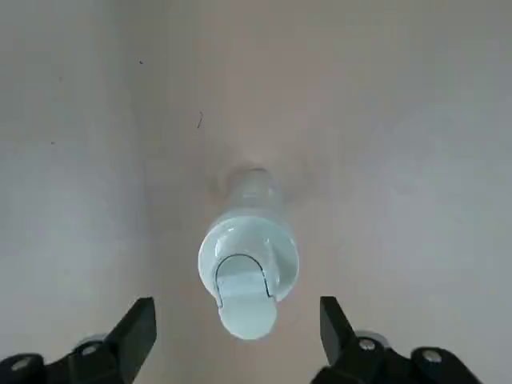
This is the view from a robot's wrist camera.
(1) what correction lines the end effector up with the white cap located at <247, 276>? horizontal and vertical
Reply in plain English.
Solution: The alignment correction needed for the white cap located at <247, 276> in the gripper's frame is 0.4 centimeters to the right and 1.5 centimeters up.
